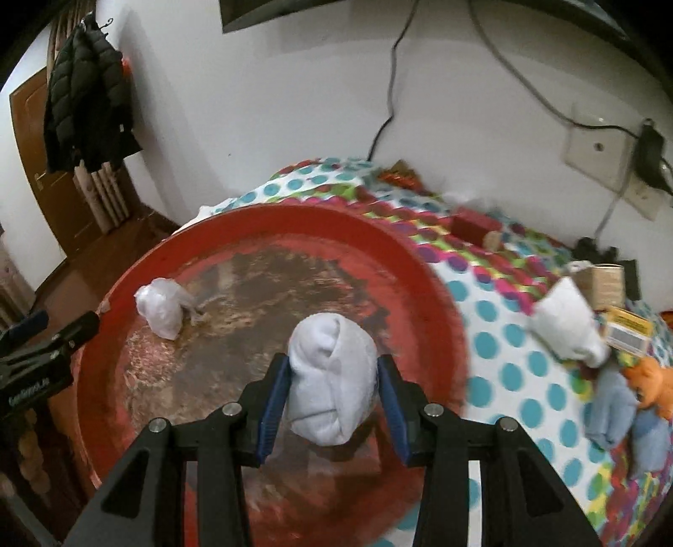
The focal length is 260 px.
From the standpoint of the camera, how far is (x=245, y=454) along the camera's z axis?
0.062 m

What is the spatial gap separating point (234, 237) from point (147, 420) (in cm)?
22.0

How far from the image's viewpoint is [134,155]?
126.7cm

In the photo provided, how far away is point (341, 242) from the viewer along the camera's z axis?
26.8 cm

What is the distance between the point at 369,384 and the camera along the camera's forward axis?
10.7cm

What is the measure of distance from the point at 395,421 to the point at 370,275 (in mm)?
168

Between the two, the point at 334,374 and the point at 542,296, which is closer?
the point at 334,374

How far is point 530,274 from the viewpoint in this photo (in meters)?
0.224

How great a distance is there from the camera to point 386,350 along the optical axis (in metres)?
0.184

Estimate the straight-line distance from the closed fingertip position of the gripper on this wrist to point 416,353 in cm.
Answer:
8.0

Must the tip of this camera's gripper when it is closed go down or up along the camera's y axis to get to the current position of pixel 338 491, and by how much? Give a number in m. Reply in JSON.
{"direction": "down", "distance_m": 0.082}

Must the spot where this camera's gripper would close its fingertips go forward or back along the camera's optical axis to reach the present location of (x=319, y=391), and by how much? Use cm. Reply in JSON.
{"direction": "back", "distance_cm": 2.6}

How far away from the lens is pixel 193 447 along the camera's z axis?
2.44 inches

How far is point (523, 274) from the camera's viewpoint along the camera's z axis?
22.4 cm

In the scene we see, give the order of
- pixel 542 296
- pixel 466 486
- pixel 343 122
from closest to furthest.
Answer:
pixel 466 486 → pixel 542 296 → pixel 343 122

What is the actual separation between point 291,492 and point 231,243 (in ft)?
0.864

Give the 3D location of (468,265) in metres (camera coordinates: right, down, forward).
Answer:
(0.140, -0.026, 0.239)

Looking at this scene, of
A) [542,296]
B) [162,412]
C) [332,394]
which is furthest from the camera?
[542,296]

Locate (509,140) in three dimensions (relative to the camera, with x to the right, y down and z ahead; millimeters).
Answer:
(225, -191, 228)

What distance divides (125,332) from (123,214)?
2.576m

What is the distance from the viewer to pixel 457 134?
0.272 m

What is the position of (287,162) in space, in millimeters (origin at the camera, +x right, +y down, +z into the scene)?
(-96, -279, 510)

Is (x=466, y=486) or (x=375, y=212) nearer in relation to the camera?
(x=466, y=486)

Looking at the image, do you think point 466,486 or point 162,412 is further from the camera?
point 162,412

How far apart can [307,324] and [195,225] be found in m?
0.229

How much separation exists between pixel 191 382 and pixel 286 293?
0.114 m

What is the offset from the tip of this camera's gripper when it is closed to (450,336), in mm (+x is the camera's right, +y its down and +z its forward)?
(74, -7, 21)
